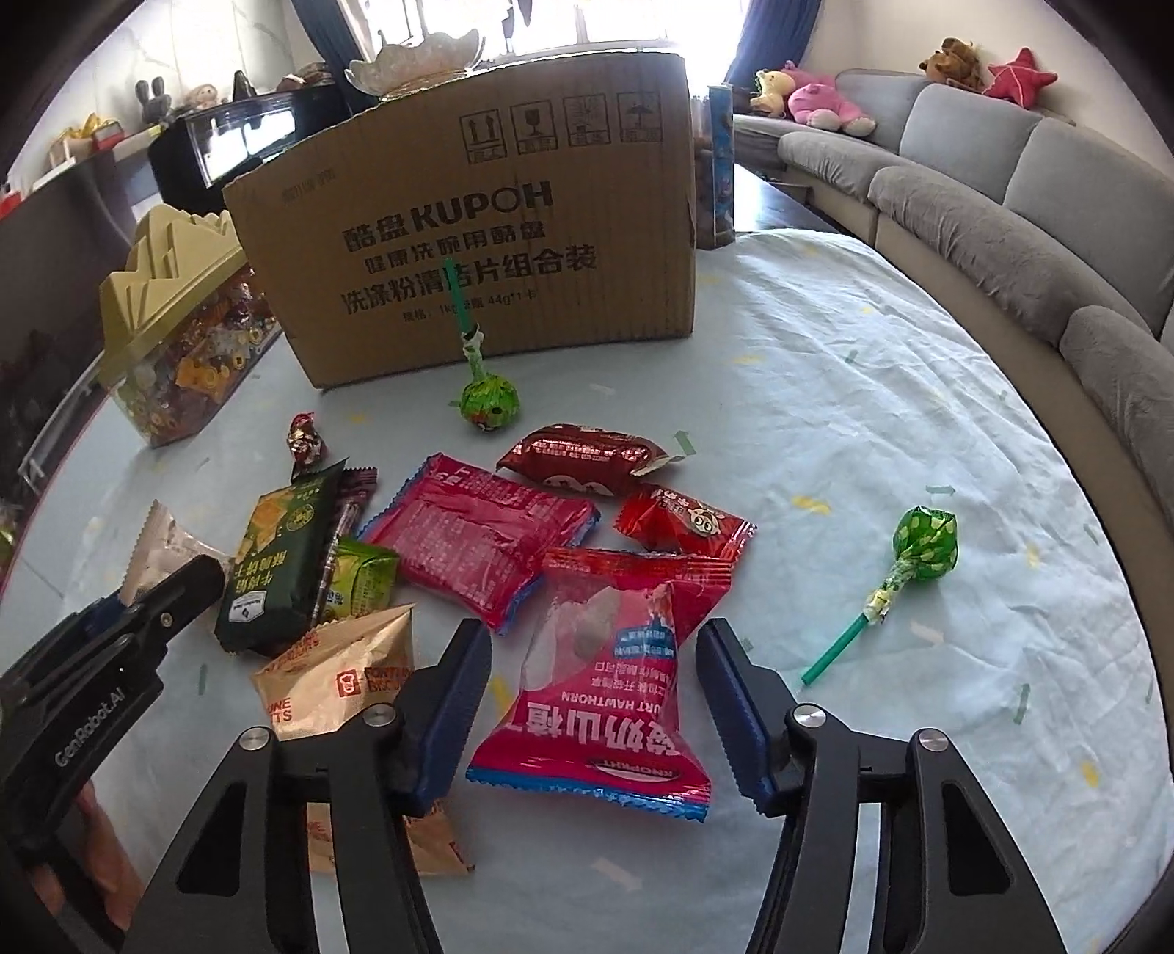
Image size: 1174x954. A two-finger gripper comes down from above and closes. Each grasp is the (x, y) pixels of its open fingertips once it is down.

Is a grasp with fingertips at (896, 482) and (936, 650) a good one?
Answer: Yes

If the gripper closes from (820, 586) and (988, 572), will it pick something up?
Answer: No

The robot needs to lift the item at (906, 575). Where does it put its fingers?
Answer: [[894, 680], [923, 500]]

